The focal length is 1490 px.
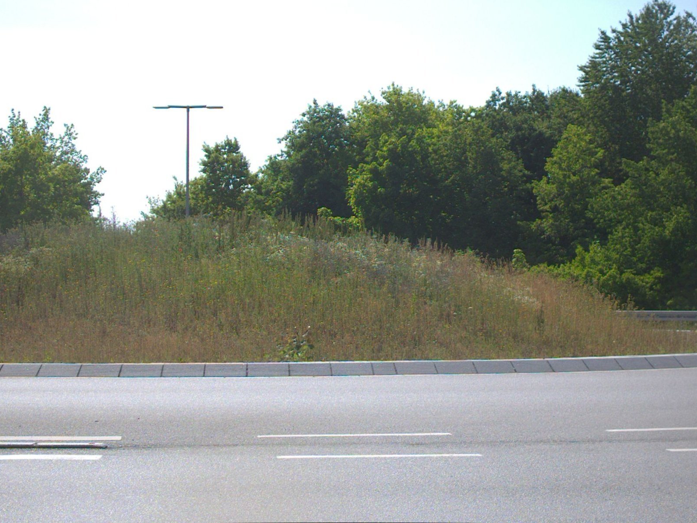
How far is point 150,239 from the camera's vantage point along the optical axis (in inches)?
1173

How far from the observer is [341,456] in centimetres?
1084

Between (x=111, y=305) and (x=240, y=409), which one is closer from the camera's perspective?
(x=240, y=409)

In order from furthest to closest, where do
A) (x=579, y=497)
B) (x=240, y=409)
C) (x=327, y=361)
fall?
(x=327, y=361) > (x=240, y=409) > (x=579, y=497)

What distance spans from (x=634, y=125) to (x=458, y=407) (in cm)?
6070

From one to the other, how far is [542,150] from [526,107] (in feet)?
17.4

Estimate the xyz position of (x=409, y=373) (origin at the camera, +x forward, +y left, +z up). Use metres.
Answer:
(18.40, -0.76, -1.37)

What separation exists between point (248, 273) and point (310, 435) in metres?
14.2

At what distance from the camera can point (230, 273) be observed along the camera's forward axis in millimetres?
26549

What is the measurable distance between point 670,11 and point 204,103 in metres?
28.2

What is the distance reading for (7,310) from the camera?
2653cm

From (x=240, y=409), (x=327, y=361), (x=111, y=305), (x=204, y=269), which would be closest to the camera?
(x=240, y=409)

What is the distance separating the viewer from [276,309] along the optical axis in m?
24.9

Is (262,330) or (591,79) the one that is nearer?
(262,330)

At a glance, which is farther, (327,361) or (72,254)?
(72,254)

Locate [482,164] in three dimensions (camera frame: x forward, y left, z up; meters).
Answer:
(72.07, -6.49, 4.63)

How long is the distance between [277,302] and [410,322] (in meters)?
2.46

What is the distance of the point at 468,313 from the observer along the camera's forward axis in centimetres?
2502

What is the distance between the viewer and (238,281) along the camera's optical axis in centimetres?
2644

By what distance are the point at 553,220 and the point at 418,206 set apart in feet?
21.5

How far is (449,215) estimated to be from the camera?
70220 mm

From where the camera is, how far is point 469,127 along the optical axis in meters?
72.1

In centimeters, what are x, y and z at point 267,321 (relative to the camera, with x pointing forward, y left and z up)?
(2450, 134, -98)
